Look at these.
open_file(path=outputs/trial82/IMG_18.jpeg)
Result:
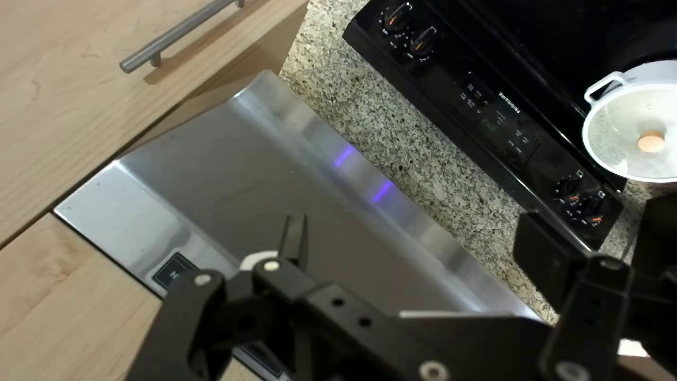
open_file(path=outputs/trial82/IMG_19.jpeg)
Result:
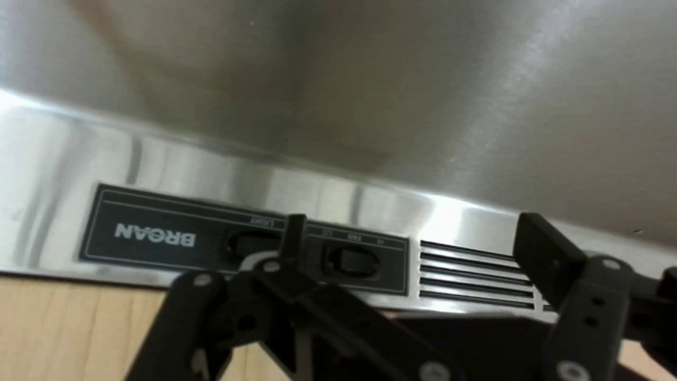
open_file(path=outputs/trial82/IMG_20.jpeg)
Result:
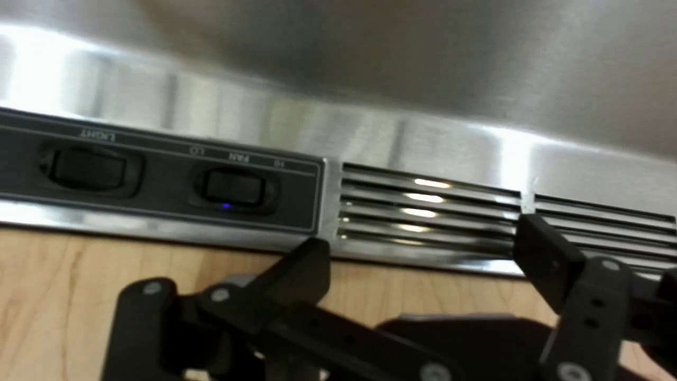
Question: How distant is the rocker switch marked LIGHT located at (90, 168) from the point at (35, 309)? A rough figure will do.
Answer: Approx. 47 millimetres

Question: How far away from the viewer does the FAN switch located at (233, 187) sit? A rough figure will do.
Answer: Approx. 137 millimetres

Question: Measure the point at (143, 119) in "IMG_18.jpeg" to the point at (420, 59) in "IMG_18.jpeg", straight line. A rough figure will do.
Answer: Approx. 636 millimetres

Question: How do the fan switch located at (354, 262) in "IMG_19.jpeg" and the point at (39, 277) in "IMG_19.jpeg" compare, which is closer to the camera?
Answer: The point at (39, 277) in "IMG_19.jpeg"

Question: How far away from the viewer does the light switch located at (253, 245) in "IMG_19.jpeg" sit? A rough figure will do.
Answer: Approx. 172 millimetres

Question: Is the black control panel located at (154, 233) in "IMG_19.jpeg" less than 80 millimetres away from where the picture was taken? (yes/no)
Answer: No

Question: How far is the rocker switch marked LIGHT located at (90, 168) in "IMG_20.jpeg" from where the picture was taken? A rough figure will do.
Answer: Approx. 128 millimetres

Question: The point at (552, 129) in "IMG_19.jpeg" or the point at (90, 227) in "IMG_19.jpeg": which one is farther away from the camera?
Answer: The point at (552, 129) in "IMG_19.jpeg"

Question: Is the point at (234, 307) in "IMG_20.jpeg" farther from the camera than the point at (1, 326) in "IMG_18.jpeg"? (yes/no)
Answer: No

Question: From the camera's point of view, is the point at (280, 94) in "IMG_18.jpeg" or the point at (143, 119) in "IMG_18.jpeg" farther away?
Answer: The point at (143, 119) in "IMG_18.jpeg"

